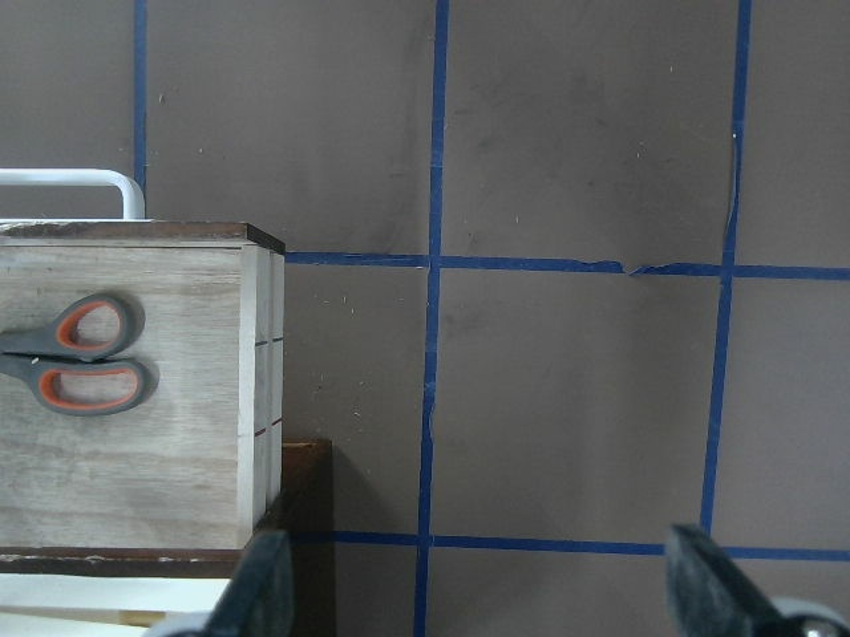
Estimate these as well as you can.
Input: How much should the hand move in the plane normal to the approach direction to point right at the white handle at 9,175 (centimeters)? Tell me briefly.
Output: You'd move 26.9 cm left and 12.3 cm up.
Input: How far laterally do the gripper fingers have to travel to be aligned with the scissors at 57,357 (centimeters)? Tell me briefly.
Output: Close to 25.0 cm left.
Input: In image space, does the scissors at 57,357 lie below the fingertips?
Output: No.
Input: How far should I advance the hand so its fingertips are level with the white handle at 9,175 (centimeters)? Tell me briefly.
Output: 22.6 cm.
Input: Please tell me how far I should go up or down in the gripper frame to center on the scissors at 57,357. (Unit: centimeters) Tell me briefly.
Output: It's 1.0 cm up.
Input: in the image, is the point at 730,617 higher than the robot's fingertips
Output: No.
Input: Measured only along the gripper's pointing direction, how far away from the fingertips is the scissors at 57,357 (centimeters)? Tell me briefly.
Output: 23.2 cm.
